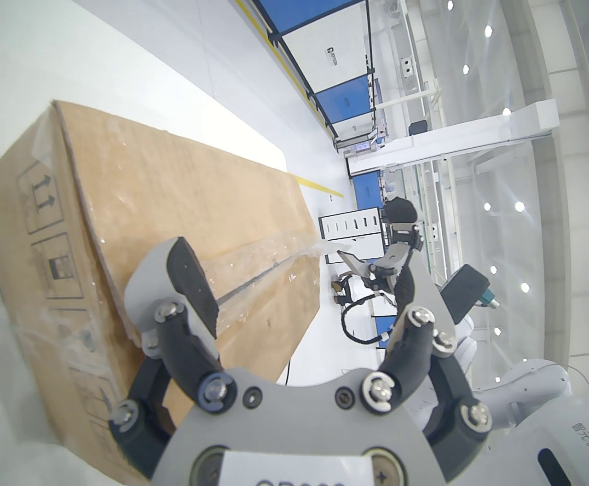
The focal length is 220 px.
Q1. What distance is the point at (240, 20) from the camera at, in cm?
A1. 179.8 cm

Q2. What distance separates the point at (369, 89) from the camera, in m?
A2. 3.559 m

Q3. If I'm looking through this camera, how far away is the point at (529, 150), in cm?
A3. 435.1 cm

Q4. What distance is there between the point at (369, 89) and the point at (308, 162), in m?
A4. 1.760 m

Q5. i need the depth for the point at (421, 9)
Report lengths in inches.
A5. 184.5 in

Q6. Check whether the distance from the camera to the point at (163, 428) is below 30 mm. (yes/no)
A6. no

